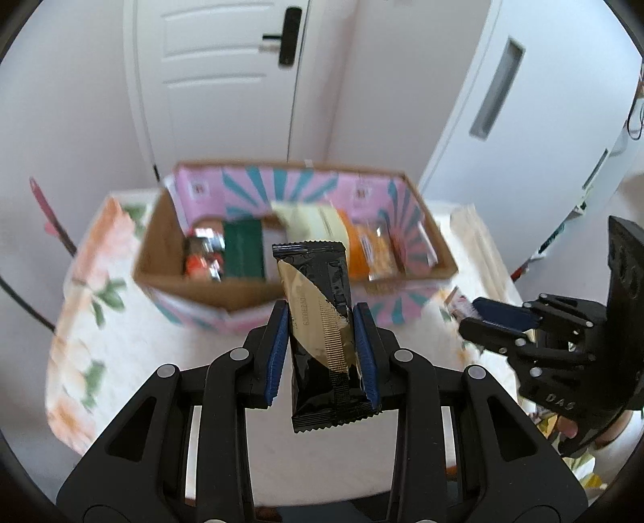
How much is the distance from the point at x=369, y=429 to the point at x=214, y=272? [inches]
Estimated: 9.9 inches.
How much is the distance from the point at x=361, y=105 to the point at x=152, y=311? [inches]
Estimated: 30.6 inches.
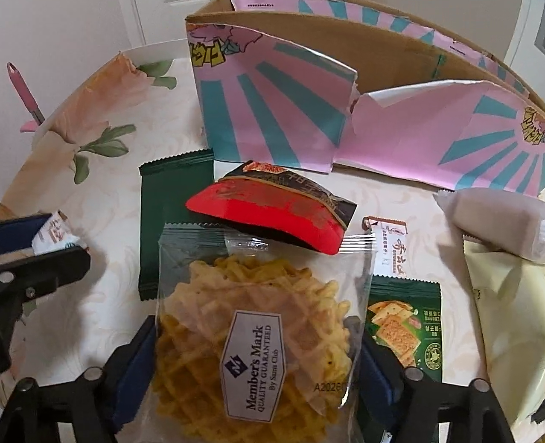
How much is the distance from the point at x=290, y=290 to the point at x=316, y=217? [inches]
Estimated: 1.4 inches.
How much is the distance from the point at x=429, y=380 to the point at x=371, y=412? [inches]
Estimated: 1.0 inches.
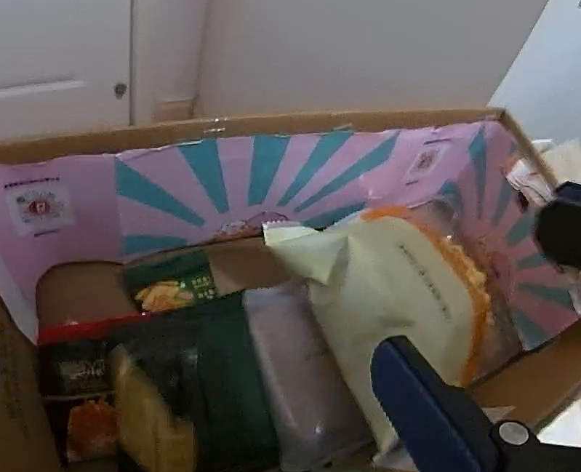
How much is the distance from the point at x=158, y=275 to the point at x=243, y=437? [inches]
Estimated: 3.9 inches.
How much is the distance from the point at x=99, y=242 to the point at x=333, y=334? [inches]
Estimated: 5.0 inches.
